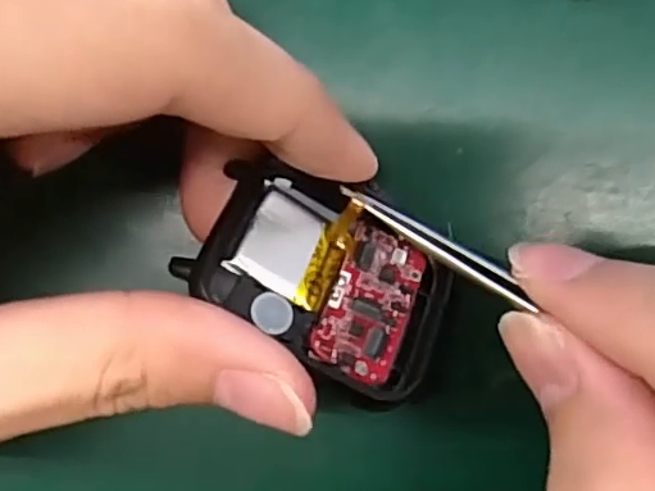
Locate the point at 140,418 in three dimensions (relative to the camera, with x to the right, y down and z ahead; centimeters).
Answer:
(-3.8, 3.5, 14.3)

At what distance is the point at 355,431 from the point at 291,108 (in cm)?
7.5

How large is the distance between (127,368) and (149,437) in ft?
0.146

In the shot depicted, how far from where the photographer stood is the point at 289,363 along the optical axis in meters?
0.110

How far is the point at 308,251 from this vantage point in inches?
5.03

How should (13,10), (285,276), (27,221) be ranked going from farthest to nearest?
(27,221), (285,276), (13,10)

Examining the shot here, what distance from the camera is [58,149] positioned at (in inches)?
5.05

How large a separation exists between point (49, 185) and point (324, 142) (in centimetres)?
6.5

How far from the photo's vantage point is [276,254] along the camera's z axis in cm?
12.5

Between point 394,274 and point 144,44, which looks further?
point 394,274

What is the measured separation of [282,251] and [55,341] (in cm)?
4.1

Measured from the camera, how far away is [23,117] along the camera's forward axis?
86 millimetres

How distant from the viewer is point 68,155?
0.428 feet

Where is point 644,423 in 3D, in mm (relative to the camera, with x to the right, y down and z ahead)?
(44, 25, 99)

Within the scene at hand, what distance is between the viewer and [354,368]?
0.122 metres

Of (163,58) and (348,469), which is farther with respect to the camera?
(348,469)

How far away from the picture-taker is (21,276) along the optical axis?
0.147m

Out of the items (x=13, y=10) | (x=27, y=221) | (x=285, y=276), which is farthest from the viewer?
(x=27, y=221)

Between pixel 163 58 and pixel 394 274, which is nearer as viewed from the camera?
pixel 163 58

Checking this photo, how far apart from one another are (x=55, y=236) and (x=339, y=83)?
68 millimetres

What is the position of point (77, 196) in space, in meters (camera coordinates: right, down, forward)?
(-0.054, -0.010, 0.155)

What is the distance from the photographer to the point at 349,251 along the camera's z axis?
0.432ft

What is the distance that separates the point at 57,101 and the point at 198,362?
0.136ft
